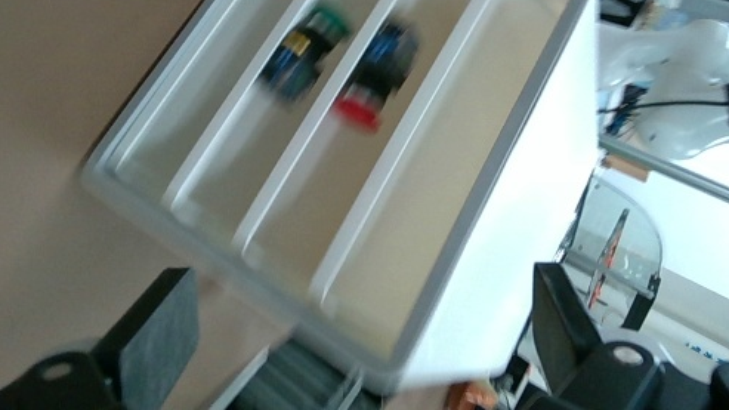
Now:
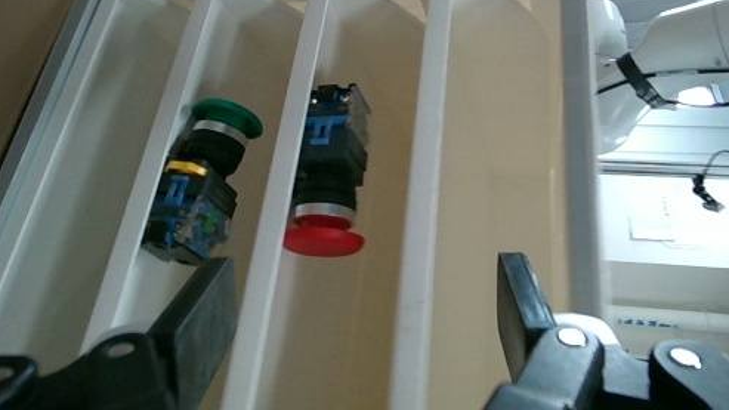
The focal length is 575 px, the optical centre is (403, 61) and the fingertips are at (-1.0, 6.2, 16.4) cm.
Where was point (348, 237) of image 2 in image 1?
[370, 124]
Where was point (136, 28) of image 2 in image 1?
out of view
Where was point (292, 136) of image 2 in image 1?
[358, 48]
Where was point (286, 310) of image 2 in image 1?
[320, 151]
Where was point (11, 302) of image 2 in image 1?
[178, 94]
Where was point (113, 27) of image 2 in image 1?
out of view
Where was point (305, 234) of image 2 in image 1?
[345, 111]
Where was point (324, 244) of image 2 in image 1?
[355, 122]
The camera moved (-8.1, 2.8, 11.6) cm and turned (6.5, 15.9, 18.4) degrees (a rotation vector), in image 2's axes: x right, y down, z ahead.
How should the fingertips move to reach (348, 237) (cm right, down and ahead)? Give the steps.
Match in image 1: (370, 124)
Lens distortion: small
Corrected for the turn = (370, 124) rotated by (-6.5, -15.9, -18.4) degrees = (238, 230)
Shift in x = 238 - 348 = -110 px
Pixels from centre = 238 - 403 = -165 px
Depth = (focal length * move right - pixels from centre * move ahead) / shift = (575 * (-8.1) - (-165) * 11.6) / (-110) = (-4657.5 - (-1914)) / (-110) = -2743.5 / (-110) = 24.9 cm
Right of the camera = (x - centre x) * depth / focal length = (348 - 403) * 24.9 / 575 = -2.4 cm
Down from the camera = (y - centre y) * depth / focal length = (237 - 61) * 24.9 / 575 = 7.6 cm
Offset = (right, down, depth) - fingertips = (-2.4, 7.6, 24.9) - (-1.0, 6.2, 16.4) = (-1.4, 1.4, 8.5) cm
Between the fingers? no
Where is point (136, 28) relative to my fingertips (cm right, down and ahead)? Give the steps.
Match in image 1: out of view, so can't triangulate
Estimated depth: about 34.6 cm
Right of the camera = (x - centre x) * depth / focal length = (136 - 403) * 34.6 / 575 = -16.1 cm
Down from the camera = (y - centre y) * depth / focal length = (28 - 61) * 34.6 / 575 = -2.0 cm
Offset = (right, down, depth) - fingertips = (-16.1, -2.0, 34.6) - (-1.0, 6.2, 16.4) = (-15.1, -8.2, 18.2) cm
Between the fingers? no
